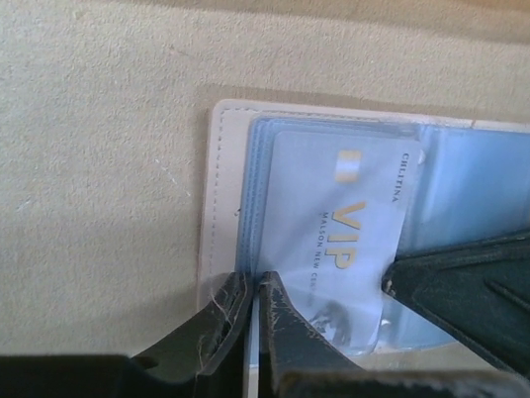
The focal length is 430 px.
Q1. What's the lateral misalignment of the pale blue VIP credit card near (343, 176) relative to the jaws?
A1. 3.1 centimeters to the right

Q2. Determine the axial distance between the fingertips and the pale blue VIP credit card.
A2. 3.1 centimeters

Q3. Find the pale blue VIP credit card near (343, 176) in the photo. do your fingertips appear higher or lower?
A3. lower

